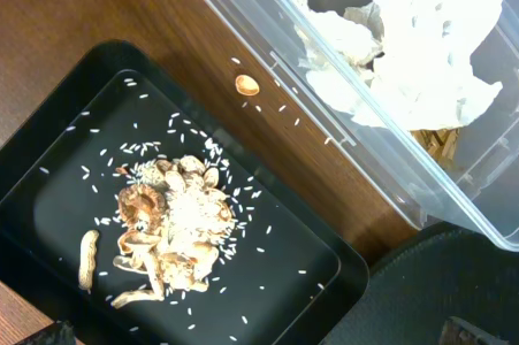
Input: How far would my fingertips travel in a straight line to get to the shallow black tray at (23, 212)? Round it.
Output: About 11 in.
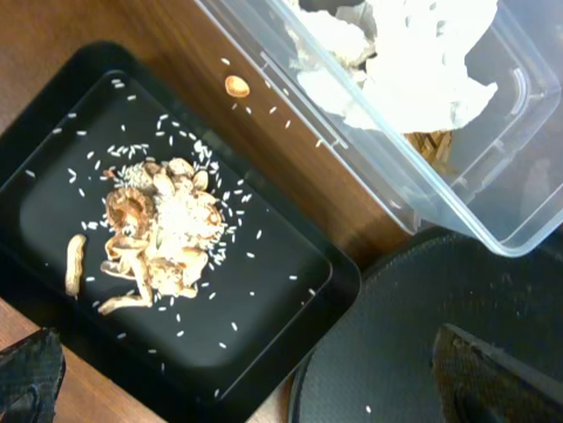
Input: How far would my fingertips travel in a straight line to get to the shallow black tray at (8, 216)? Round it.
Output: About 11 in.
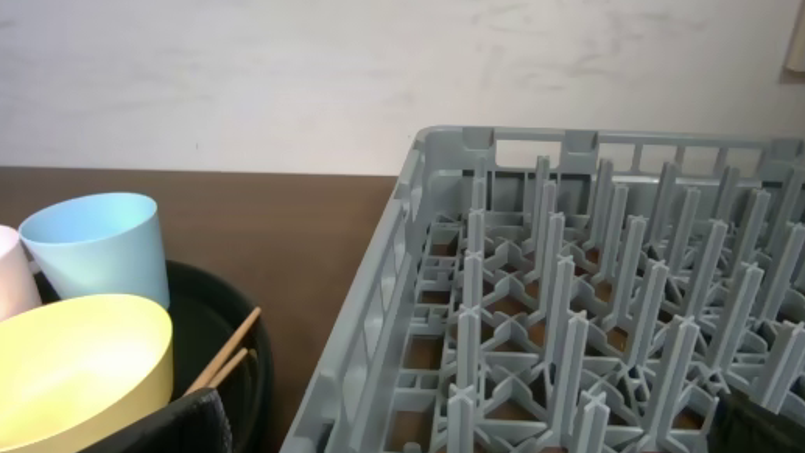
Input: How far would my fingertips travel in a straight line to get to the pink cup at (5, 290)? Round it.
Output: About 14 in.
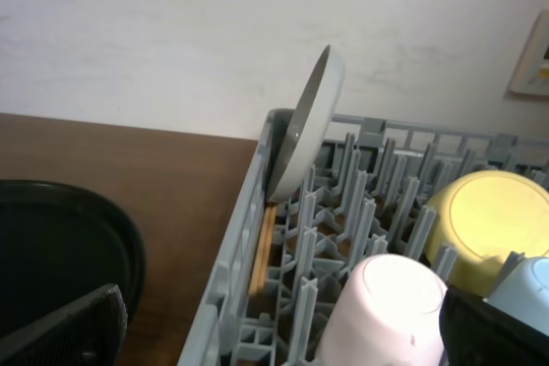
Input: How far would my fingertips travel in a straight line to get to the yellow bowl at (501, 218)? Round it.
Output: About 10 in.
